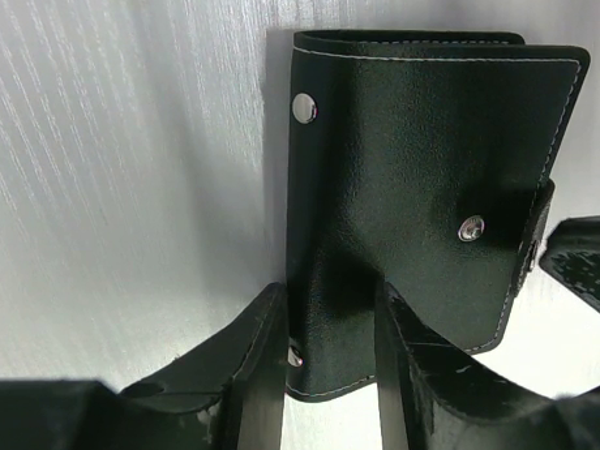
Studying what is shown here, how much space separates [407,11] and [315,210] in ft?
0.18

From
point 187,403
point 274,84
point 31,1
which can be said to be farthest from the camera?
point 274,84

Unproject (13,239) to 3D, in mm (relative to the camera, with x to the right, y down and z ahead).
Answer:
(-65, 3, 118)

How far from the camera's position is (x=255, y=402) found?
0.264 ft

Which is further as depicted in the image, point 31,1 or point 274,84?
point 274,84

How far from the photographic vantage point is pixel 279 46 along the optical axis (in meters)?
0.12

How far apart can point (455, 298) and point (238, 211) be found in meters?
0.07

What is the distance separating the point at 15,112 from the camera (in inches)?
4.23

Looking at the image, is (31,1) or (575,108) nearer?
(31,1)

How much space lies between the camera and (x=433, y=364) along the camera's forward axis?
0.278 ft

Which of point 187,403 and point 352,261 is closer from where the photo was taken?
point 187,403

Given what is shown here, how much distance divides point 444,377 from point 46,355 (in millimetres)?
103

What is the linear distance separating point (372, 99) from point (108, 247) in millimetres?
72

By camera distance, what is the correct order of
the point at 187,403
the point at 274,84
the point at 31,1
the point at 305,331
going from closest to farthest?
the point at 187,403 < the point at 31,1 < the point at 274,84 < the point at 305,331

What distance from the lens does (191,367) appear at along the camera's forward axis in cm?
8.6

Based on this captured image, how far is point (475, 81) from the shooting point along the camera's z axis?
121 millimetres

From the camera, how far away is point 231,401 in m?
0.07

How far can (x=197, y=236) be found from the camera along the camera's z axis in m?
0.13

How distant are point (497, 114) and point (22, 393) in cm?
12.3

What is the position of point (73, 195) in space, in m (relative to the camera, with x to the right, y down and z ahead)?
(-0.051, -0.007, 0.119)

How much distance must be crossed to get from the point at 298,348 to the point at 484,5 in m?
0.11

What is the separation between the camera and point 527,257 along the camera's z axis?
160 millimetres

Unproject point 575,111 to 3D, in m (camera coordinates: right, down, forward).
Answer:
(0.092, -0.038, 0.164)
